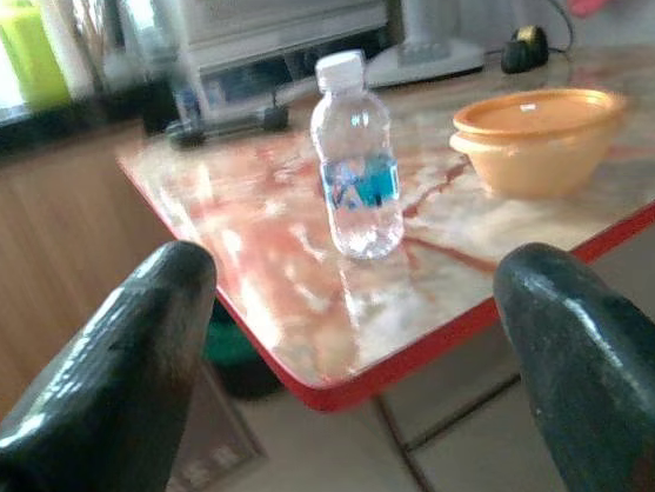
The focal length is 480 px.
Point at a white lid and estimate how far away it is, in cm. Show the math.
Pixel: (339, 71)
Edge pixels: (316, 75), (363, 66)
Size in pixels = √((363 − 316)² + (75 − 66)²) = 48 px
True size ≈ 3.1 cm
Distance from the camera = focal length × true size / size in pixels = 480 × 3.1 / 48 = 31.0 cm
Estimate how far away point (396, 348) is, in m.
0.256
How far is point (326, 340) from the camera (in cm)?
27.2
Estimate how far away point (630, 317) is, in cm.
7.1
